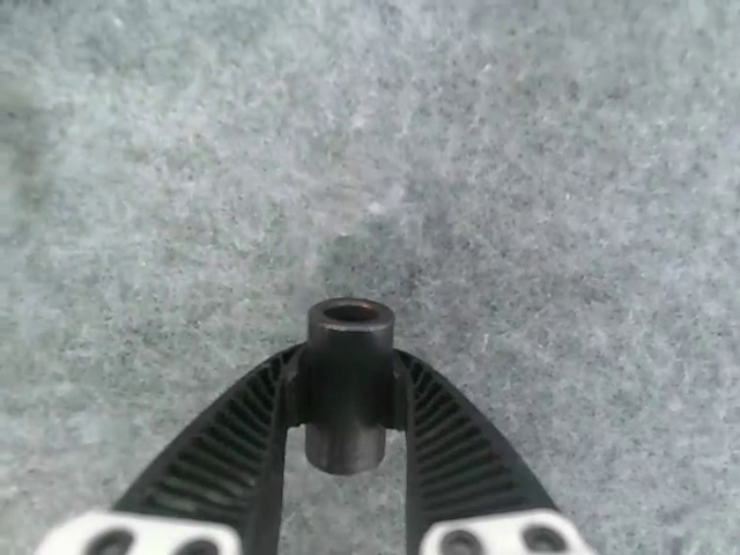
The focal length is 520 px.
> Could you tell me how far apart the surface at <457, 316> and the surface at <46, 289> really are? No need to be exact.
4 in
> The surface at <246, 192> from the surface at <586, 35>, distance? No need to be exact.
4 in
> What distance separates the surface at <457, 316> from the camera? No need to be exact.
6 in
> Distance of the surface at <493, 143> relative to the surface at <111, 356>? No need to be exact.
4 in
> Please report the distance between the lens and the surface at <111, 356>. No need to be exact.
5 in
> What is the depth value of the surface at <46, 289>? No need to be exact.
5 in
